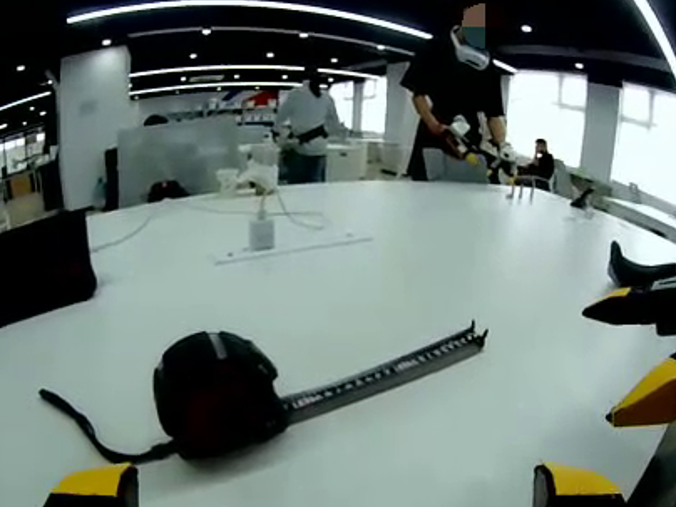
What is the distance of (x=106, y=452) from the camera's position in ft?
0.641

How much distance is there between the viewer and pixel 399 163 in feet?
20.503

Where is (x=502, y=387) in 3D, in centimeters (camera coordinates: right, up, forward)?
(16.1, -12.5, 29.9)

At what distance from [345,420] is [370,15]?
5.282 meters

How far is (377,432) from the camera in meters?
0.250

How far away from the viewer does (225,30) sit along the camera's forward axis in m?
4.909

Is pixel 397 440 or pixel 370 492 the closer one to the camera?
pixel 370 492

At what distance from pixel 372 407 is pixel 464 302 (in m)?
0.247

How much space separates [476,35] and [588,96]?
435.9cm

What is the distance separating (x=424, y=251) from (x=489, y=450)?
1.476ft

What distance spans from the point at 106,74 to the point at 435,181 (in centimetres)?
566.7

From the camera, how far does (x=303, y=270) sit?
1.777 feet

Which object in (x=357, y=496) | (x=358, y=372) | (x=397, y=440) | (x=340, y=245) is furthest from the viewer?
(x=340, y=245)

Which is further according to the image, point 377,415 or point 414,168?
point 414,168

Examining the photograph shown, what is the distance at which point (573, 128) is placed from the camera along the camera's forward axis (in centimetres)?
443.6

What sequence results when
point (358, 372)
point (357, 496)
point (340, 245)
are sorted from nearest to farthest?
1. point (357, 496)
2. point (358, 372)
3. point (340, 245)

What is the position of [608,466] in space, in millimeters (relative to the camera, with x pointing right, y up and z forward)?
(232, -168, 192)

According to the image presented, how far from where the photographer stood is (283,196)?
1.056m

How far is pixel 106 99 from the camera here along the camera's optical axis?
14.508ft

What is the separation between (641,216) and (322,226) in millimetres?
3436

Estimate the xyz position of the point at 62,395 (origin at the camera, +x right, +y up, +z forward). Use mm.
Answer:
(-276, -127, 251)

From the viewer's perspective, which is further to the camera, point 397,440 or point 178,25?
point 178,25

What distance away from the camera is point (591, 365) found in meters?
0.326
